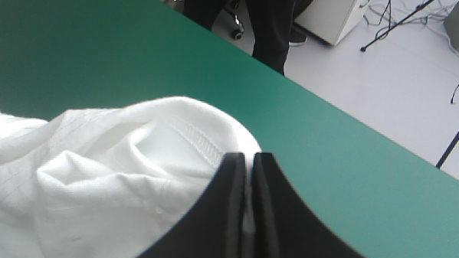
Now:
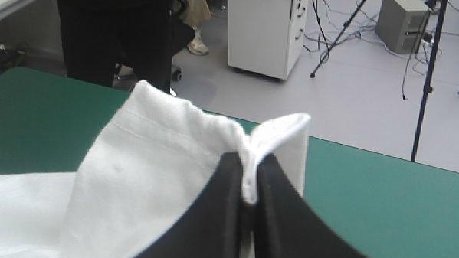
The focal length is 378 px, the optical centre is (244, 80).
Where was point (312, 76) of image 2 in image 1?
[362, 49]
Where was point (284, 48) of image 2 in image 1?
[345, 13]
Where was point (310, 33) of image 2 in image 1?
[376, 4]
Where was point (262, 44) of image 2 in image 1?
[323, 2]
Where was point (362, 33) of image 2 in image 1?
[430, 20]
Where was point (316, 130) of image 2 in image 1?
[350, 106]
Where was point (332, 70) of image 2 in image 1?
[385, 50]
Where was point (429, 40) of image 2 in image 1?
out of view
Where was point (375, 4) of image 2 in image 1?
out of view
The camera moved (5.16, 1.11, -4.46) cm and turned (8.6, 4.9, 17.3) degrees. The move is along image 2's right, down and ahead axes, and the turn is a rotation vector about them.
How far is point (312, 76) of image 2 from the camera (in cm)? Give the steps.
Same point in image 1: (362, 49)
Lens distortion: small
Corrected for the turn = (362, 49) rotated by (-8.6, -4.9, -17.3) degrees = (321, 77)
Parallax in x = 321 - 312 = 9 px, too small to triangulate
Estimated depth: about 226.8 cm
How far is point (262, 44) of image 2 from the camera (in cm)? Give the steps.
Same point in image 1: (323, 2)
Lens distortion: small
Corrected for the turn = (323, 2) rotated by (-8.6, -4.9, -17.3) degrees = (271, 45)
Parallax in x = 271 - 262 = 9 px, too small to triangulate
Estimated depth: about 213.0 cm
